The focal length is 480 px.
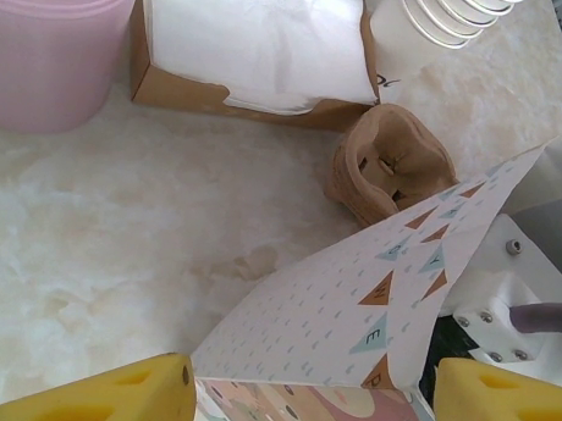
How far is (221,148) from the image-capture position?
410mm

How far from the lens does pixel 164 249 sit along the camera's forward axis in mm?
365

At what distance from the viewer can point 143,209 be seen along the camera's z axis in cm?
36.7

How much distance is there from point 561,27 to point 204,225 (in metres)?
0.780

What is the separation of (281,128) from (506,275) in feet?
1.039

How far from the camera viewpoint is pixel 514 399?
7.1cm

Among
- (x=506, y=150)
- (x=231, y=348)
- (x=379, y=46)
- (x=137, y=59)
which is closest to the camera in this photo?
(x=231, y=348)

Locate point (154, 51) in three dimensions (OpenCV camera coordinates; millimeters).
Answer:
(-92, -116, 354)

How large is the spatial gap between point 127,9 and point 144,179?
0.446 feet

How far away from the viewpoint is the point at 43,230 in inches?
13.11

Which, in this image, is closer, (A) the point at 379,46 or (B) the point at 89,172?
(B) the point at 89,172

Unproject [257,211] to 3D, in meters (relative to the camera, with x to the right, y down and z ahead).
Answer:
(-0.019, 0.001, 0.409)

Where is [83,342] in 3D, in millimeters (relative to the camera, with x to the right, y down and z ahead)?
(-130, 87, 325)

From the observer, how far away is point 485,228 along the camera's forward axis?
0.138 meters

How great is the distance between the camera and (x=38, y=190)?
33.8 cm

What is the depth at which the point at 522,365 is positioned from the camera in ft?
0.519

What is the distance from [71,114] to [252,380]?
0.237m

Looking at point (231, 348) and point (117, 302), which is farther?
point (117, 302)

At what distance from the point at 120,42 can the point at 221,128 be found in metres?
0.123

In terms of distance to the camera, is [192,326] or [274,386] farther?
[192,326]

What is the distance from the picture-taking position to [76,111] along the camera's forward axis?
339mm

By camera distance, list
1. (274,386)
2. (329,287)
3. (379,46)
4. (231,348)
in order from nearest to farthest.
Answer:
1. (274,386)
2. (329,287)
3. (231,348)
4. (379,46)

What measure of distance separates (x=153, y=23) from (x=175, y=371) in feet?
1.095
